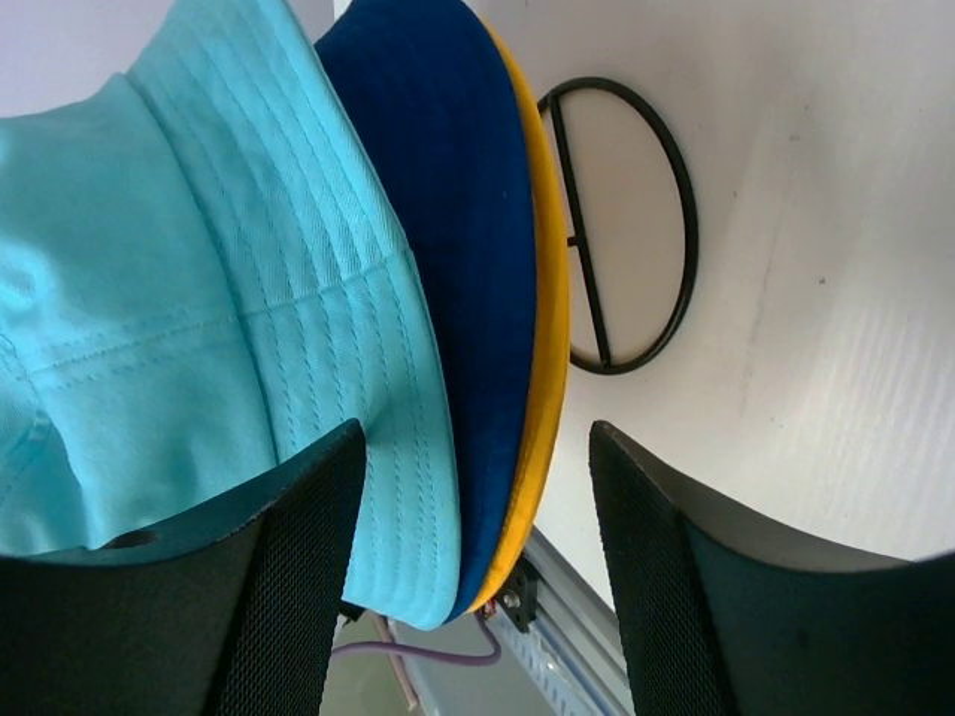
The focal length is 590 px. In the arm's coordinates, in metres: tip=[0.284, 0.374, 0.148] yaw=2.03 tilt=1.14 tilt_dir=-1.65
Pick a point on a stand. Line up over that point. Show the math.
Stand: at (640, 209)
Going straight down, the gripper lands at: (499, 415)
Error right in the picture ≈ -0.085 m (measured parallel to the ground, though from here the point appears right of the landing spot)
Error up in the picture ≈ 0.031 m
Picture right, in the arm's axes = (cos(yaw), sin(yaw)) = (cos(2.03), sin(2.03)) = (-0.443, 0.896)
Picture up, in the arm's axes = (-sin(yaw), cos(yaw)) = (-0.896, -0.443)
Move = error right * picture right + error up * picture up = -0.085 * (-0.443, 0.896) + 0.031 * (-0.896, -0.443) = (0.010, -0.090) m
New position = tip + move = (0.284, 0.374) + (0.010, -0.090) = (0.294, 0.284) m
Length of the move = sqrt(0.010^2 + (-0.090)^2) = 0.091 m
Lined up before the move (within 0.02 m)? 0.091 >= 0.02, so no
